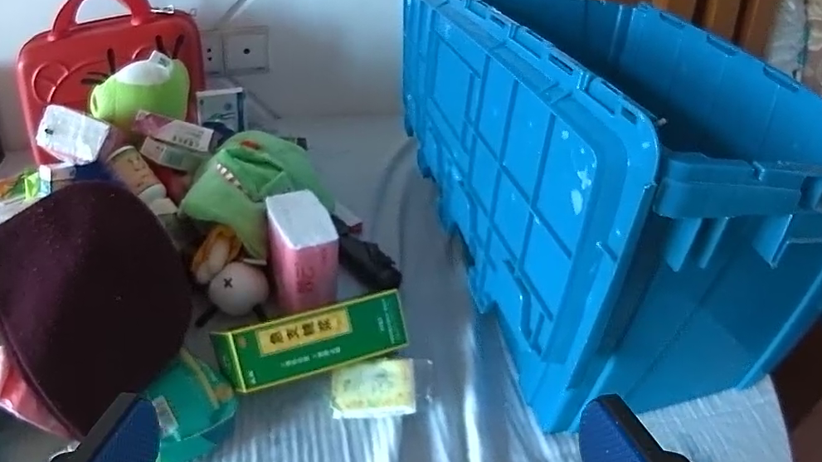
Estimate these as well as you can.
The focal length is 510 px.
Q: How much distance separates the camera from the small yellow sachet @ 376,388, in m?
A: 0.434 meters
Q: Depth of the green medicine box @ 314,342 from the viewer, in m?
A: 0.437 meters
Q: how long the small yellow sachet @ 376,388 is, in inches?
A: 3.0 inches
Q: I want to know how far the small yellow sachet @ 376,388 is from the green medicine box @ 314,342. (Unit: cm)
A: 6.7 centimeters
